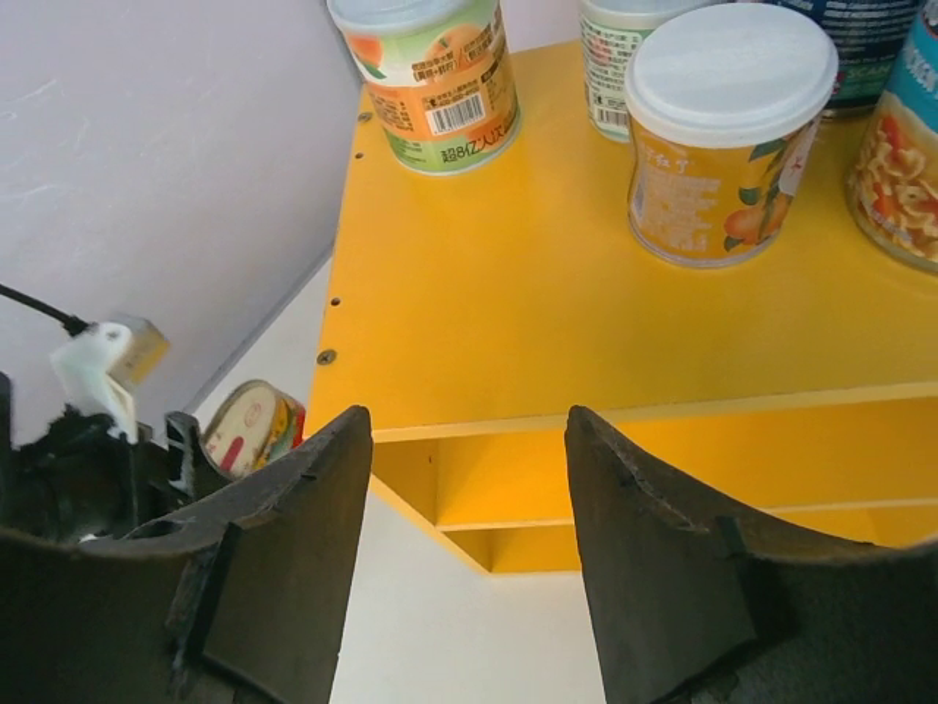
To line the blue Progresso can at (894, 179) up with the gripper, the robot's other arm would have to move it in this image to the left.
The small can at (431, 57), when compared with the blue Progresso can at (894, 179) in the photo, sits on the left.
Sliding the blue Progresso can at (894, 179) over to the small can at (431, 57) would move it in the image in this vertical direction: up.
